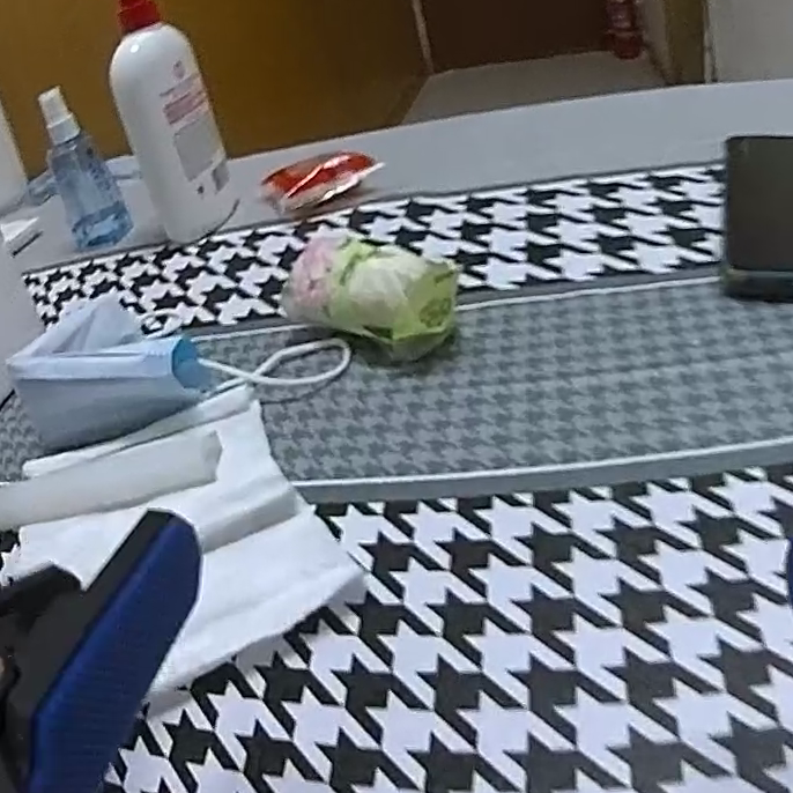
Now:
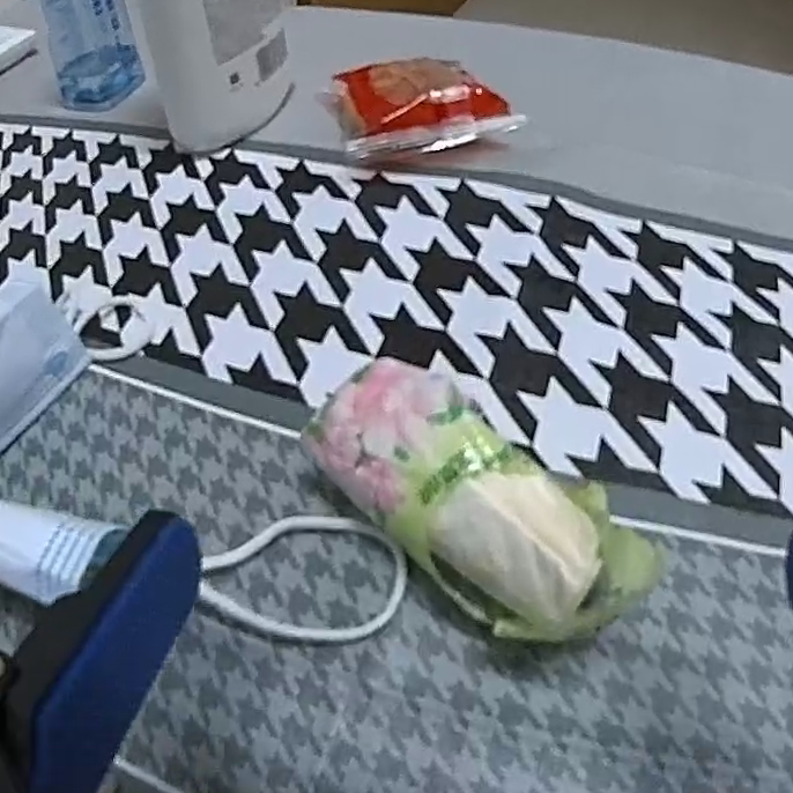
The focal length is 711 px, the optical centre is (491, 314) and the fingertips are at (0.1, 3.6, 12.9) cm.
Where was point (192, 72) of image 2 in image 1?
[173, 190]
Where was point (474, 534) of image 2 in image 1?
[369, 285]
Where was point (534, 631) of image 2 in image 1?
[411, 330]
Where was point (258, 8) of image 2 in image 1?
[206, 144]
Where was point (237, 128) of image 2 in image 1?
[208, 225]
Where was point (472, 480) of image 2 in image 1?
[363, 262]
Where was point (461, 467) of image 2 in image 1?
[357, 258]
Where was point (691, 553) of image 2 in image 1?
[512, 307]
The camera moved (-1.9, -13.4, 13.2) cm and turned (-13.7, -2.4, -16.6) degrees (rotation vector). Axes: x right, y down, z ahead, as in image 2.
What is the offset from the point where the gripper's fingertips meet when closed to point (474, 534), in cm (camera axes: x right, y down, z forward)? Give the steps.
Match in image 1: (369, 285)
Lens distortion: small
With the camera's turn undone = (369, 285) rotated by (13.7, 2.4, 16.6) degrees = (433, 81)
Disparity in y = 81 - 534 = -453 px
Pixels from centre = 81 - 314 = -233 px
Depth = (focal length * move down - pixels from centre * move ahead) / disparity = (711 * (-13.4) - (-233) * 13.2) / (-453) = (-9527.4 - (-3075.6)) / (-453) = -6451.8 / (-453) = 14.2 cm
Right of the camera: about -0.3 cm
Down from the camera: about 4.6 cm
From the fingertips = (right, down, depth) - fingertips = (-0.3, 4.6, 14.2) - (0.1, 3.6, 12.9) = (-0.4, 1.0, 1.3) cm
Between the fingers? maybe
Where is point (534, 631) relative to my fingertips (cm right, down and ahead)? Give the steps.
Match in image 1: (411, 330)
Lens distortion: significant, but it mostly cancels in the depth
With the camera's turn undone = (411, 330) rotated by (13.7, 2.4, 16.6) degrees = (463, 140)
Disparity in y = 140 - 631 = -491 px
Pixels from centre = 140 - 314 = -174 px
Depth = (focal length * move down - pixels from centre * move ahead) / disparity = (711 * (-13.4) - (-174) * 13.2) / (-491) = (-9527.4 - (-2296.8)) / (-491) = -7230.6 / (-491) = 14.7 cm
Right of the camera: about 1.0 cm
Down from the camera: about 7.1 cm
From the fingertips = (right, down, depth) - fingertips = (1.0, 7.1, 14.7) - (0.1, 3.6, 12.9) = (0.9, 3.5, 1.8) cm
Between the fingers? no
